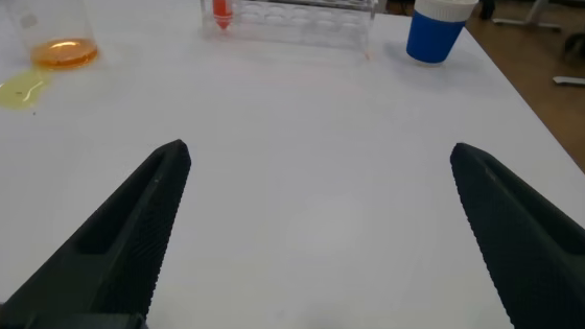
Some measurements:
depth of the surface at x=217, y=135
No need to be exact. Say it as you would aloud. Three hundred forty-five millimetres
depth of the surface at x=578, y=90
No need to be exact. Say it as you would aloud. Two thousand eight millimetres
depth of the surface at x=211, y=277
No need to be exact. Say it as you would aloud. Two hundred thirty-eight millimetres
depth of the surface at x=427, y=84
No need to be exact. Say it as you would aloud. Four hundred fifty-one millimetres
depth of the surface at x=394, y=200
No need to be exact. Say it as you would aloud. Three hundred one millimetres
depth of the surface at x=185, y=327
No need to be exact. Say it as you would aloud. Two hundred thirteen millimetres
